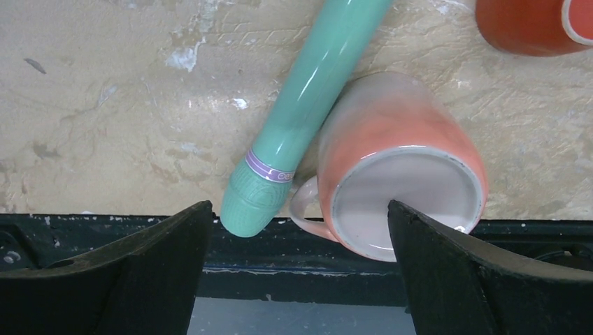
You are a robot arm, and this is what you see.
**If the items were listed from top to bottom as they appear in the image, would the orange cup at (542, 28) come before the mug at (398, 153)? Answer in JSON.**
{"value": "yes"}

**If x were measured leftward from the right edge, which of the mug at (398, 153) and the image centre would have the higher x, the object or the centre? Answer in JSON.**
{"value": "the centre"}

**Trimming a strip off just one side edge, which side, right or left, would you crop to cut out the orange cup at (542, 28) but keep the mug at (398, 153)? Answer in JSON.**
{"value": "right"}

